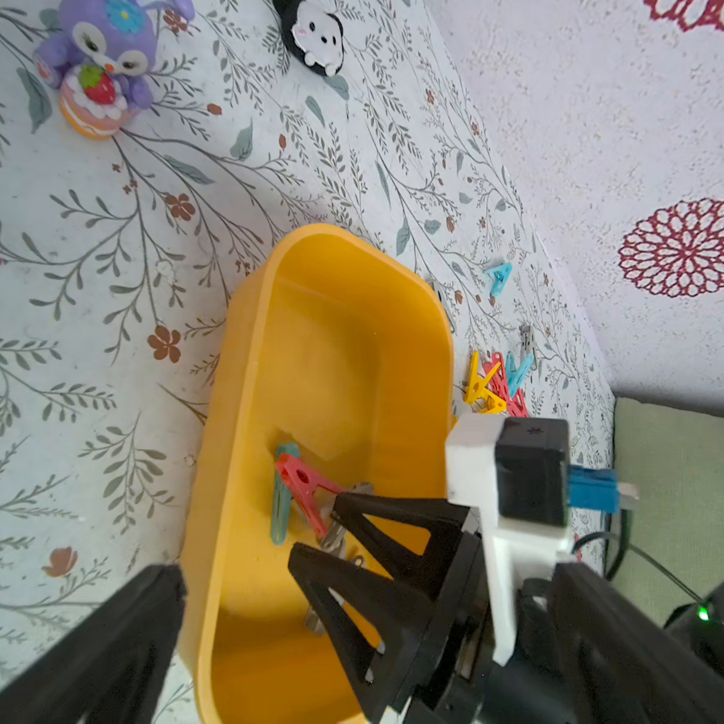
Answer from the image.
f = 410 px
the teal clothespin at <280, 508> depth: 25.2cm
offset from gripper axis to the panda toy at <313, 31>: 4.4cm left, then 15.0cm up
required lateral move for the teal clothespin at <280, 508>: left
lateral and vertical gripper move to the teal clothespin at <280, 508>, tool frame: 5.8cm left, then 10.5cm down
